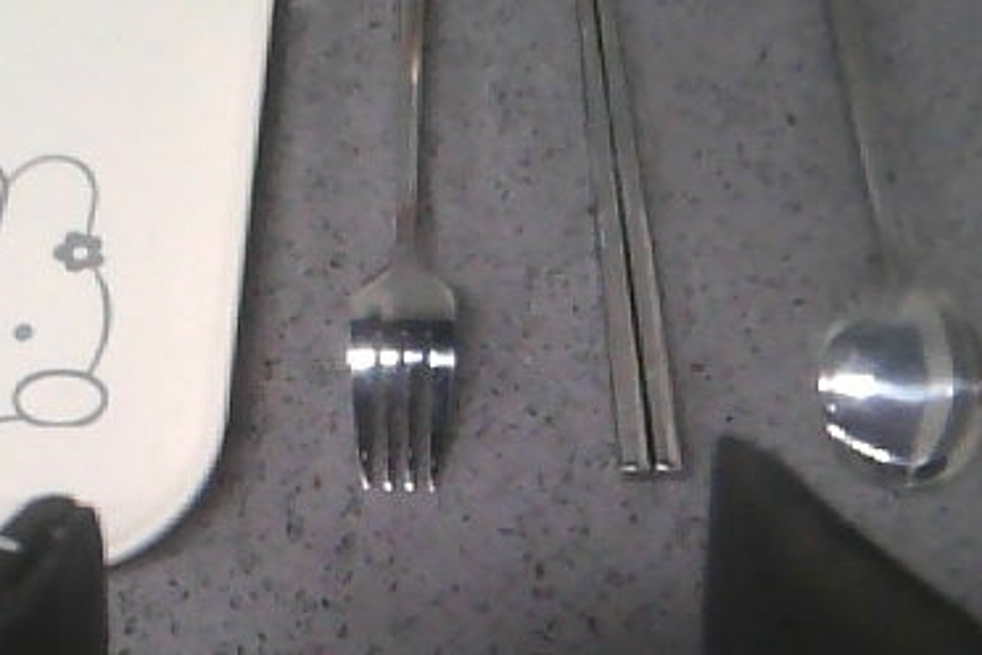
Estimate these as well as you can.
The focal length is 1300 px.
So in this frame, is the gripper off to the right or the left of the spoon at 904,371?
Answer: left
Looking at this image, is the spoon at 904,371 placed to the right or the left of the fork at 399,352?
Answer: right
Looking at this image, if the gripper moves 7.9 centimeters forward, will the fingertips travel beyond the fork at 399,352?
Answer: No.
